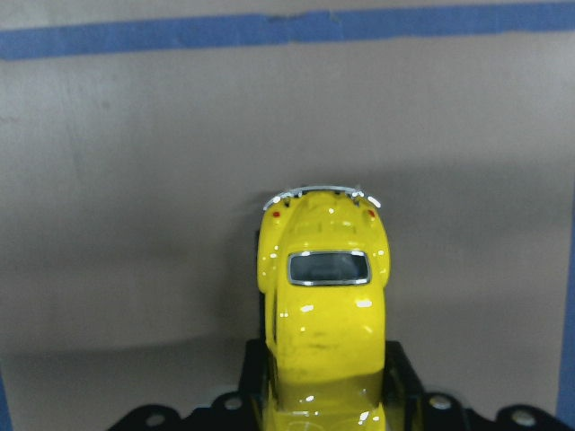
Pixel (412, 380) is 0.049 m above the tabletop.
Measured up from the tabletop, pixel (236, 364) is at 0.000 m.
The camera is 0.158 m above the tabletop.
